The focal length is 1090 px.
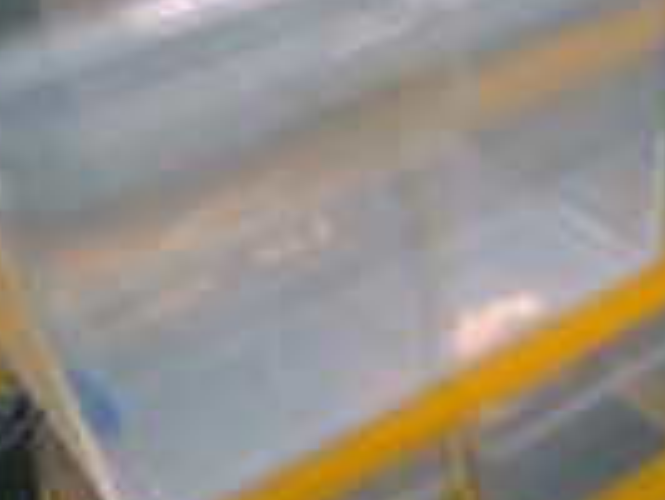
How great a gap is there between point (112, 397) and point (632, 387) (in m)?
0.280

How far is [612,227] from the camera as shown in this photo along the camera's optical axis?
19.9 centimetres

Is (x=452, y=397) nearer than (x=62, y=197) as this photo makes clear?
No

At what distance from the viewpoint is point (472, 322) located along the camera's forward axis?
19.1 centimetres

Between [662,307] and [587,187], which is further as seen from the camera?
[662,307]

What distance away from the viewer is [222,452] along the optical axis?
6.76 inches

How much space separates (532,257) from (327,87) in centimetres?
7.0

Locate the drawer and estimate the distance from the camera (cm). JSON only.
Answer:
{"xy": [312, 147], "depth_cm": 15.7}

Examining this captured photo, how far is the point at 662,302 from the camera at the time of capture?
0.366 m

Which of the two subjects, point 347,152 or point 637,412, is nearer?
point 347,152

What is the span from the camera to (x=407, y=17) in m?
0.138

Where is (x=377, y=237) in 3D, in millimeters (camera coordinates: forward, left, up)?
(172, -7, 2)

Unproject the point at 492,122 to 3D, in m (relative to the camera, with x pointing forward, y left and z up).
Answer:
(0.174, -0.026, 0.020)

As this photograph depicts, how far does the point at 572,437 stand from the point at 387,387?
22.1cm

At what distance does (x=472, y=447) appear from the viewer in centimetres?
33.7

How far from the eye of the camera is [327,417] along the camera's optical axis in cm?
18.1

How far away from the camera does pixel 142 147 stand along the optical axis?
0.417ft

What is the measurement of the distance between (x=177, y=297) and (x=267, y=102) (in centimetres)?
3.7
